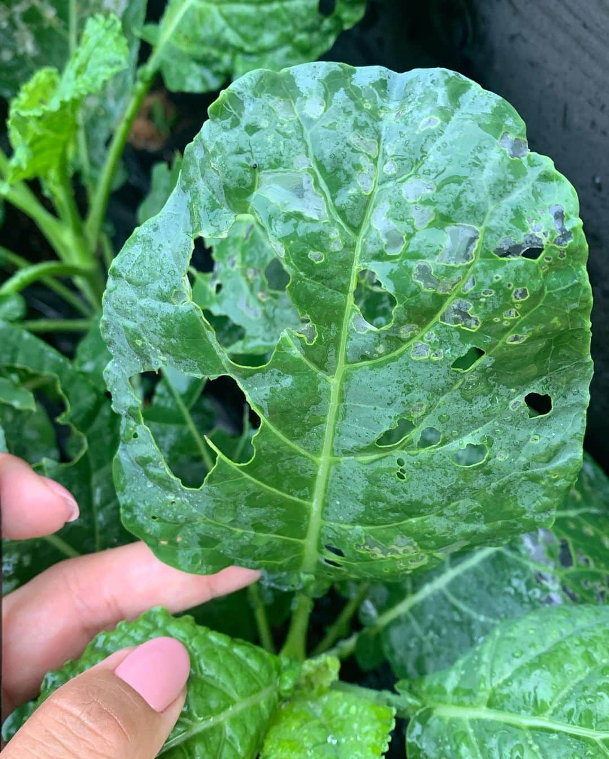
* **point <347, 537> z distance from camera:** 266 mm.
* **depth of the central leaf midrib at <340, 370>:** 236 mm.
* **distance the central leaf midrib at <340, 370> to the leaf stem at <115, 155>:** 183 mm.
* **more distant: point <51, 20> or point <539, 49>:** Point <51, 20>.
